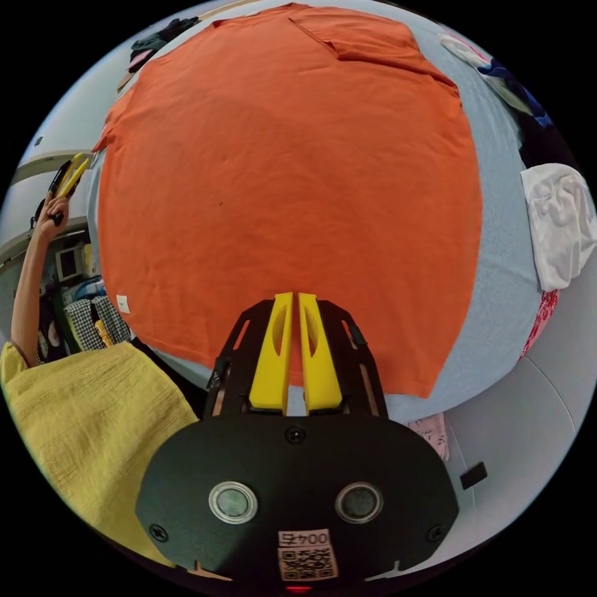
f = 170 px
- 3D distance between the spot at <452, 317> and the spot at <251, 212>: 11 inches
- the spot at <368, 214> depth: 6 inches
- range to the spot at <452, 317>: 7 inches
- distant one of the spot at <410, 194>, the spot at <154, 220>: The spot at <154, 220>
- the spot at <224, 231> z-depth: 8 inches
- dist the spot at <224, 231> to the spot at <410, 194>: 9 inches
